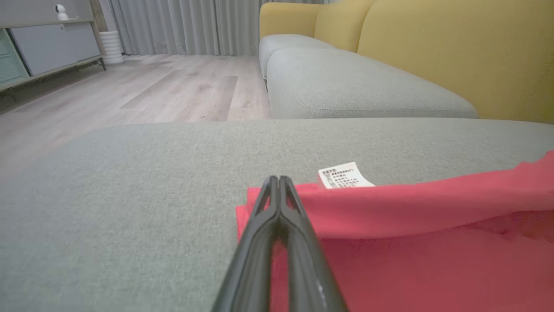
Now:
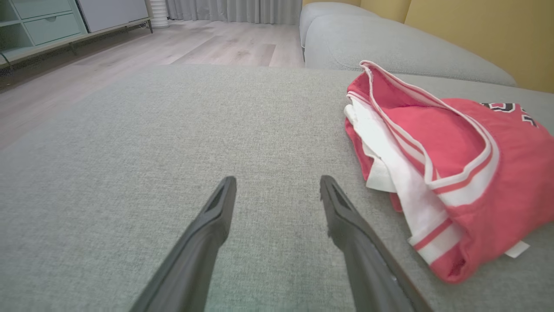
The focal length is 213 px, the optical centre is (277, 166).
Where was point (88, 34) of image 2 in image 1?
[30, 77]
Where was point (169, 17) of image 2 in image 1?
[124, 53]
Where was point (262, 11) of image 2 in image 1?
[221, 44]
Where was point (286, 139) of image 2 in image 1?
hidden
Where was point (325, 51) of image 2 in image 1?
[289, 90]
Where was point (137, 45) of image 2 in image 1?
[88, 85]
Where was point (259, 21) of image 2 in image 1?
[218, 53]
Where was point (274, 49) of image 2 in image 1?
[236, 81]
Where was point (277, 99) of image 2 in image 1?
[244, 186]
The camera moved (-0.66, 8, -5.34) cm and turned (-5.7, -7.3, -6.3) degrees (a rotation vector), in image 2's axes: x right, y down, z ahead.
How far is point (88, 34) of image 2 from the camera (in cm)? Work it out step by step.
In image 1: (30, 77)
Lens distortion: too large to triangulate
Depth by eye ≈ 160.8 cm
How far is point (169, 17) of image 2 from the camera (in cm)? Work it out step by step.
In image 1: (124, 53)
Lens distortion: small
Without the rotation = (124, 53) rotated by (5.7, 7.3, 6.3) degrees = (168, 20)
Shift in y = 20 - 17 = 3 px, too small to triangulate
Depth by eye ≈ 322.1 cm
